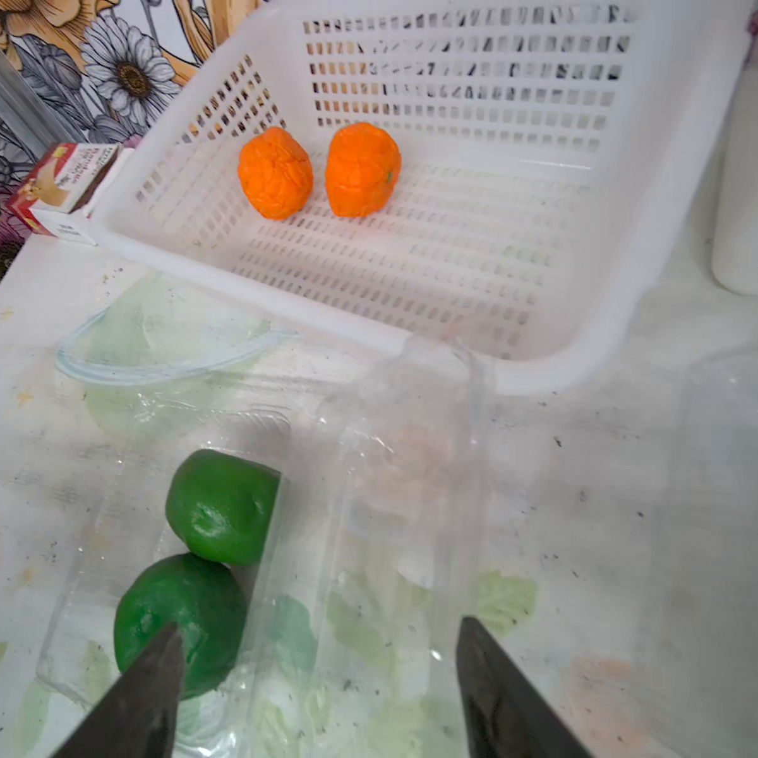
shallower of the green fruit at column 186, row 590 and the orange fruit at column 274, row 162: green fruit
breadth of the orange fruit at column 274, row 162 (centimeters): 6
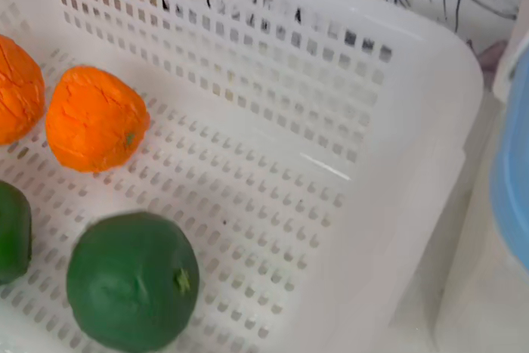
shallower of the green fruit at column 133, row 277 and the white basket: green fruit
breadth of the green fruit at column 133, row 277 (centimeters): 7
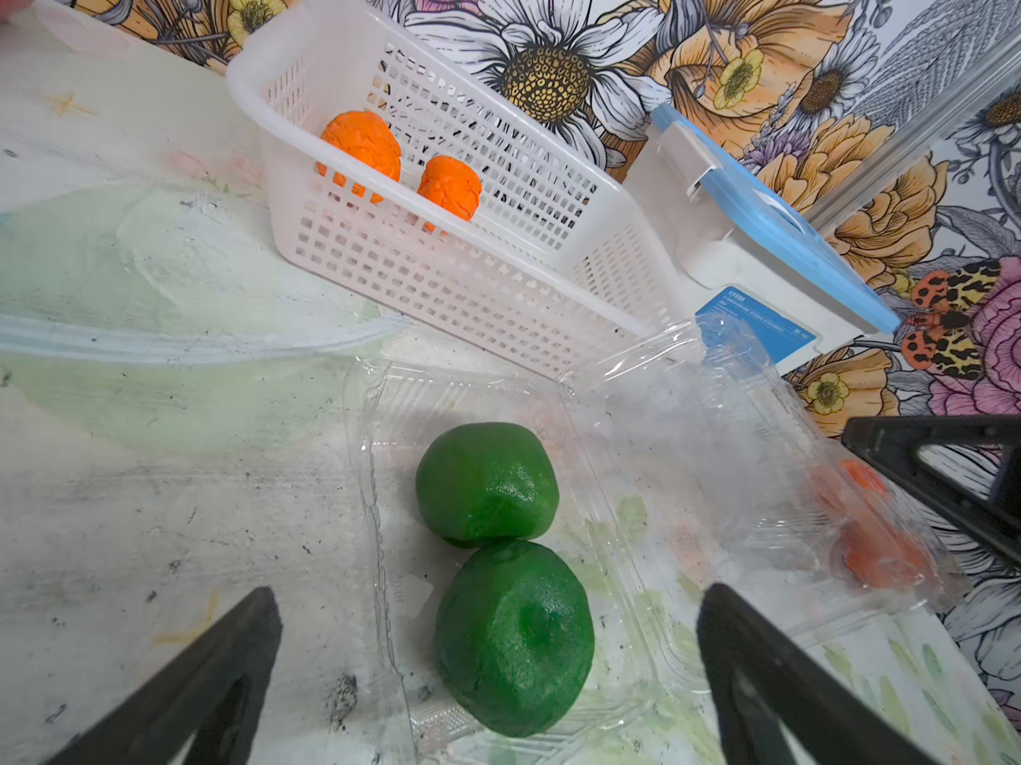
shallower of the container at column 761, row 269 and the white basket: white basket
